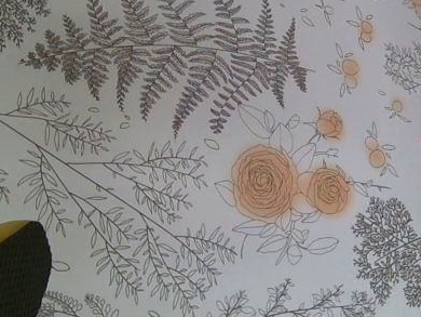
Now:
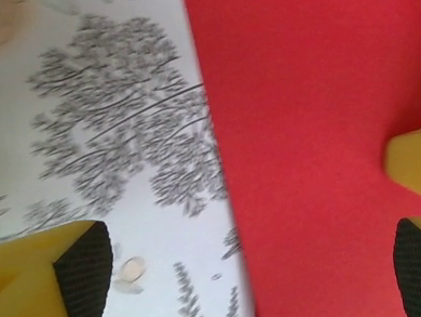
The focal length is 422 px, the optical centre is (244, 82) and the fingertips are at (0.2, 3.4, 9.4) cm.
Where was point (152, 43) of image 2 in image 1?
[400, 212]
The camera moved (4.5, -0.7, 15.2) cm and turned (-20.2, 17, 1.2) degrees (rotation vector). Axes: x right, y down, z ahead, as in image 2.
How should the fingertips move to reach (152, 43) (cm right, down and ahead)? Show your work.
In image 1: (400, 212)
Lens distortion: small
With the camera's turn undone = (400, 212) rotated by (20.2, -17, -1.2) degrees = (265, 54)
Parallax in x = 265 - 152 = 113 px
Pixels from centre = 265 - 244 = 21 px
Depth = (focal length * move right - pixels from centre * move ahead) / parallax = (422 * 4.5 - 21 * 15.2) / 113 = (1899 - 319.2) / 113 = 1579.8 / 113 = 14.0 cm
Right of the camera = (x - centre x) * depth / focal length = (152 - 244) * 14.0 / 422 = -3.1 cm
Down from the camera = (y - centre y) * depth / focal length = (43 - 82) * 14.0 / 422 = -1.3 cm
Offset = (right, down, depth) - fingertips = (-3.1, -1.3, 14.0) - (0.2, 3.4, 9.4) = (-3.3, -4.7, 4.6) cm
Between the fingers? no
